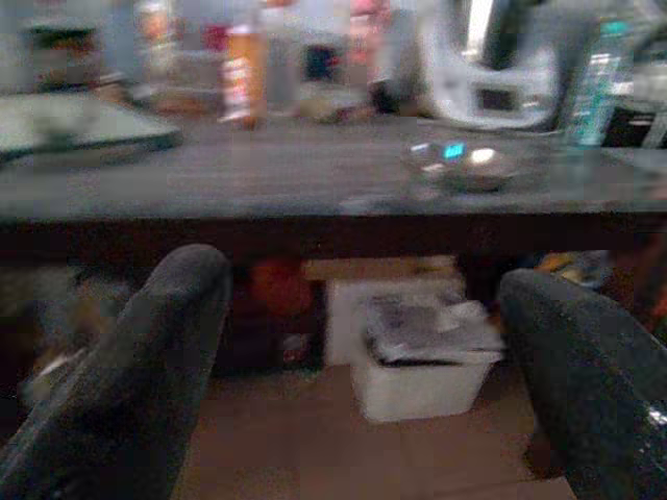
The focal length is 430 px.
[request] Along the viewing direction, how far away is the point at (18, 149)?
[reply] 469 mm
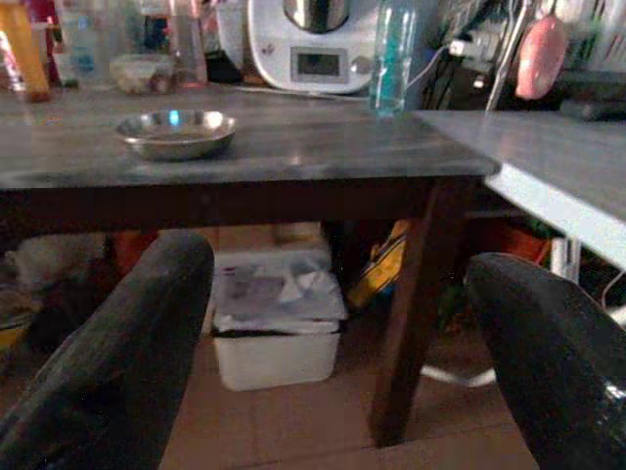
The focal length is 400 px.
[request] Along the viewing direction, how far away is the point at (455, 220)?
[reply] 580 mm
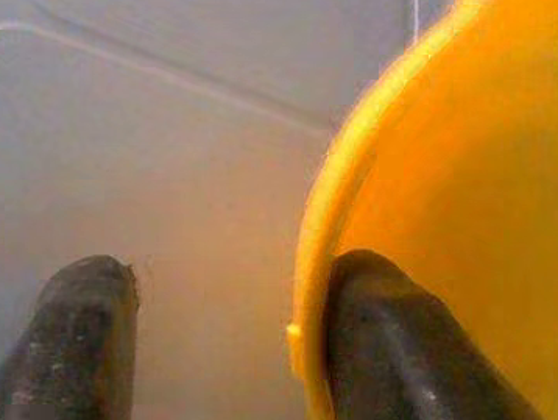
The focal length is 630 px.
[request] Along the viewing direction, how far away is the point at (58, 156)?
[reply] 111 mm
